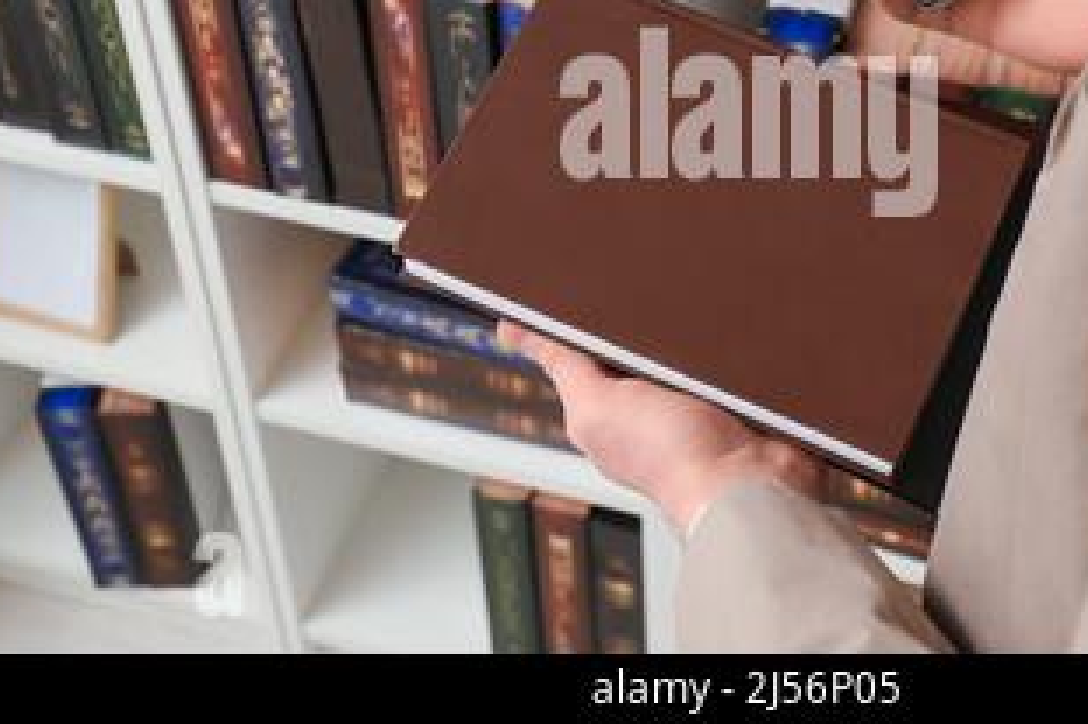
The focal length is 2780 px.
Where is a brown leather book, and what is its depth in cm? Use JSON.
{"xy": [729, 246], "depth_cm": 122.2}
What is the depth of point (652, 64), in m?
1.240
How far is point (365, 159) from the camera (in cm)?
151.1
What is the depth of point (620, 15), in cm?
125.1
